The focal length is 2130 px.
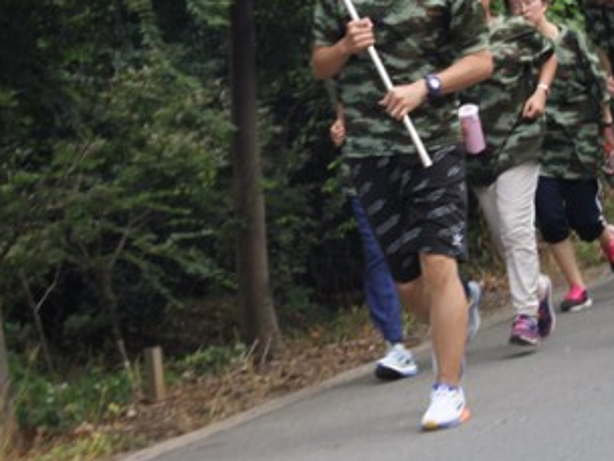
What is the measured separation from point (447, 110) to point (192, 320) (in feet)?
38.3

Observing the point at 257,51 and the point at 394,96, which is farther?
the point at 257,51

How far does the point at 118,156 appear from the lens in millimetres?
16619

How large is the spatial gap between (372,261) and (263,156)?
7.43 m

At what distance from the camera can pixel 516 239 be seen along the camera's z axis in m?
10.5

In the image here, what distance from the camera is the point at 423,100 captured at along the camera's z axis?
7959 millimetres

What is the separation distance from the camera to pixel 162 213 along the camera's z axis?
18087 mm

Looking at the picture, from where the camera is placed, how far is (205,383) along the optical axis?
42.6 ft

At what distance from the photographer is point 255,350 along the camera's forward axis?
45.5 feet

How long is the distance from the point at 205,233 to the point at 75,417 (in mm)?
5027

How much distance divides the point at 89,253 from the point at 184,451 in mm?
9304

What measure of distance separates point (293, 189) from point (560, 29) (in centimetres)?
634

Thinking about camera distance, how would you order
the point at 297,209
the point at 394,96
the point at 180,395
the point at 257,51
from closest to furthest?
the point at 394,96, the point at 180,395, the point at 257,51, the point at 297,209

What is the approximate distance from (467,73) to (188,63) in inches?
426

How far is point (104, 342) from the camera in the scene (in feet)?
64.9

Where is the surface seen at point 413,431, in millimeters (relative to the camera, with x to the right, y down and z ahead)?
(419, 794, 8402)

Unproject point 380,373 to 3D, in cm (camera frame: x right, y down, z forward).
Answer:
(37, 71, 1067)

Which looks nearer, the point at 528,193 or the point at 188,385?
the point at 528,193

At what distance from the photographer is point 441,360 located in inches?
326

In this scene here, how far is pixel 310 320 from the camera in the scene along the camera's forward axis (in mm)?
18526

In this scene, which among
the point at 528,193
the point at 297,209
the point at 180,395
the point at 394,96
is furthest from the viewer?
the point at 297,209

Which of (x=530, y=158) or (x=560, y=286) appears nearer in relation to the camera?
(x=530, y=158)

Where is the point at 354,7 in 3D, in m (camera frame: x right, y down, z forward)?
(0.18, -0.86, 8.16)
